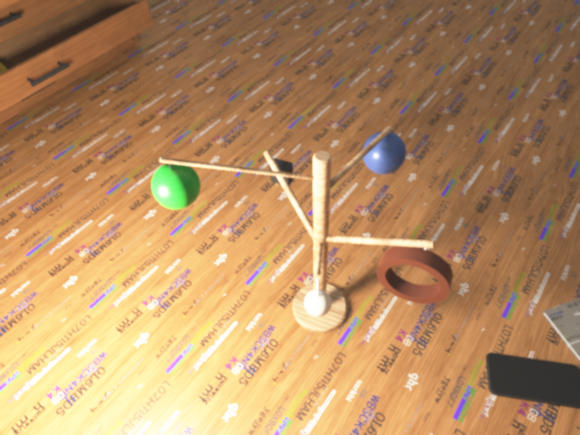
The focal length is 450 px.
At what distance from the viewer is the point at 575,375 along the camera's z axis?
2.421ft

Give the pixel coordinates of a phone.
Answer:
(534,380)

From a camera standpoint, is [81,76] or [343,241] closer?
[343,241]

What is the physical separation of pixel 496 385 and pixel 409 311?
0.603 ft

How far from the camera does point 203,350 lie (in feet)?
2.633

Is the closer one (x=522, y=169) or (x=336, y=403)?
(x=336, y=403)

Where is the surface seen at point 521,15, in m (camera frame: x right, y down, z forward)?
(0.785, -0.684, 1.515)

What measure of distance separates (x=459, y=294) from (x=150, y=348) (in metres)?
0.585

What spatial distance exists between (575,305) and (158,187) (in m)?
0.764

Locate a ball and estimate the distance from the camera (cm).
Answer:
(385, 154), 66.3 cm

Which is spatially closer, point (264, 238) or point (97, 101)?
point (264, 238)

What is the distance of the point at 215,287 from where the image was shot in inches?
34.82

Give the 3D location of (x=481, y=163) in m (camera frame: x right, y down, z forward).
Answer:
(0.461, -0.130, 1.073)

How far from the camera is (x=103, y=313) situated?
0.859 m

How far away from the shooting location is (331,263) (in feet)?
2.984

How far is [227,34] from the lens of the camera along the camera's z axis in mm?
1518

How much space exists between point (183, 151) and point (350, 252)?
1.692 ft

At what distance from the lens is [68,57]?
1.177m

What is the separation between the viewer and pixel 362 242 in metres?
0.633
